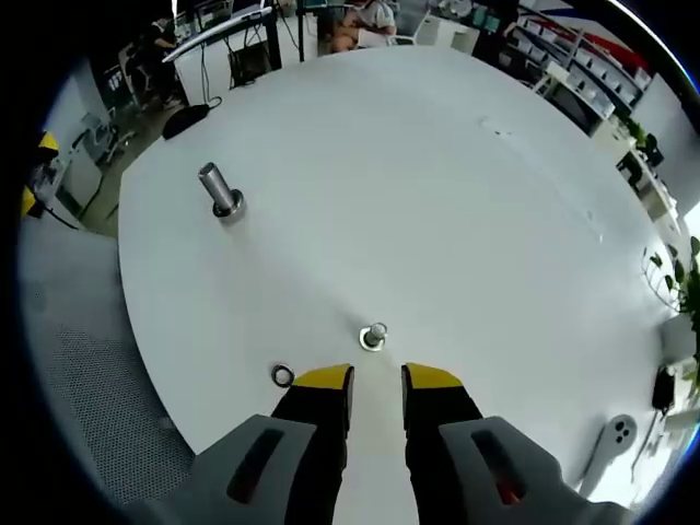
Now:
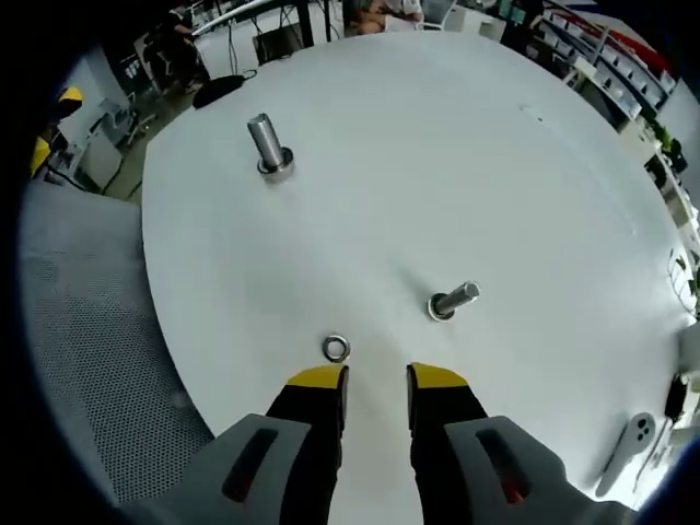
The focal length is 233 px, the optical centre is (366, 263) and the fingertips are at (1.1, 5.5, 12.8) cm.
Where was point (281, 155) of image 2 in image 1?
[232, 199]
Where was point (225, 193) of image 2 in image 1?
[187, 233]
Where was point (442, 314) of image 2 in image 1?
[372, 345]
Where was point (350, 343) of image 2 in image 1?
[294, 371]
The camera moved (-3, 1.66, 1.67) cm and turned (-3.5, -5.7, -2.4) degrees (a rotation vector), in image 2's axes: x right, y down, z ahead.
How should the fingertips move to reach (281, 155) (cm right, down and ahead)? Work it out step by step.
Same point in image 1: (232, 199)
Lens distortion: too large to triangulate
Depth by eye ≈ 17.5 cm
Right of the camera ≈ -7.3 cm
Down from the camera ≈ -9.3 cm
Offset = (right, down, depth) - fingertips = (-7.3, -9.3, 17.5) - (1.1, 5.5, 12.8) = (-8.4, -14.8, 4.7) cm
Between the fingers? no
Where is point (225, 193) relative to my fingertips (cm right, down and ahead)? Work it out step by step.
Same point in image 1: (187, 233)
Lens distortion: too large to triangulate
Depth by eye ≈ 19.2 cm
Right of the camera ≈ -13.9 cm
Down from the camera ≈ -7.0 cm
Offset = (right, down, depth) - fingertips = (-13.9, -7.0, 19.2) - (1.1, 5.5, 12.8) = (-15.0, -12.5, 6.4) cm
Between the fingers? no
